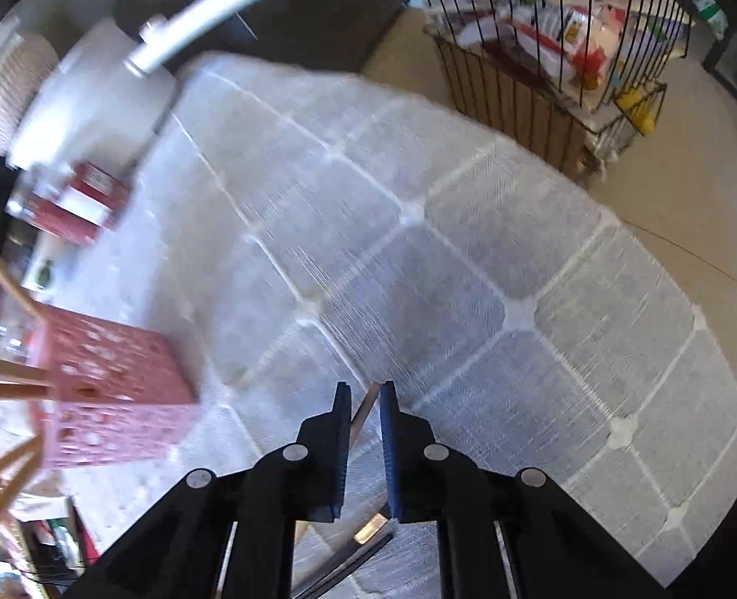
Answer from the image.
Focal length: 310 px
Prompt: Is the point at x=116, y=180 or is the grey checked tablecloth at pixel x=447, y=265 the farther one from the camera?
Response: point at x=116, y=180

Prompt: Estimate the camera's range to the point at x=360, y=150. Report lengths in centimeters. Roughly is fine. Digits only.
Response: 17

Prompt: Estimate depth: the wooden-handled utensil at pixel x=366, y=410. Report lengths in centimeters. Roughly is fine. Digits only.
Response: 14

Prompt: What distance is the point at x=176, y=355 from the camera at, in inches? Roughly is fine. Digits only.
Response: 7

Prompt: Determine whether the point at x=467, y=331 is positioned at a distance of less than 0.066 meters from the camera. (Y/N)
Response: N

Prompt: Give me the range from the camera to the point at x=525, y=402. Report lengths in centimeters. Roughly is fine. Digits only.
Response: 11

